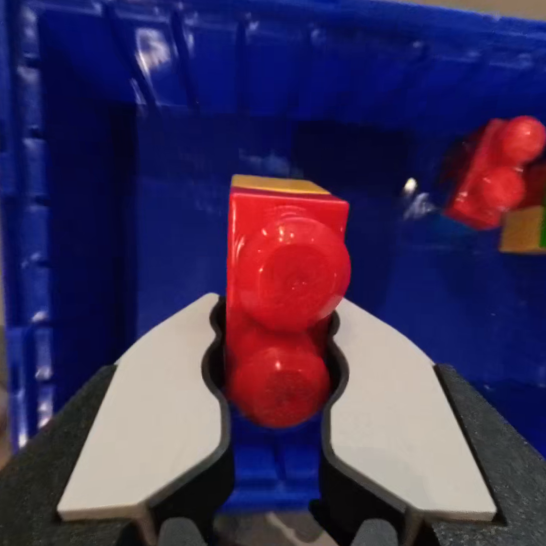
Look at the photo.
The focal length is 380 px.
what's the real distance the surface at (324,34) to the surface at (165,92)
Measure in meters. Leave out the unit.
0.117
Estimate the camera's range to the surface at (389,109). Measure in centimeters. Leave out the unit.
27.8
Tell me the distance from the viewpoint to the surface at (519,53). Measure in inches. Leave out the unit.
8.7
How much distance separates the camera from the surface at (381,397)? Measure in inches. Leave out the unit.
3.1
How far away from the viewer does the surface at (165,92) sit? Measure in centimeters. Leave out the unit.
27.4
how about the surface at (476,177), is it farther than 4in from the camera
Yes
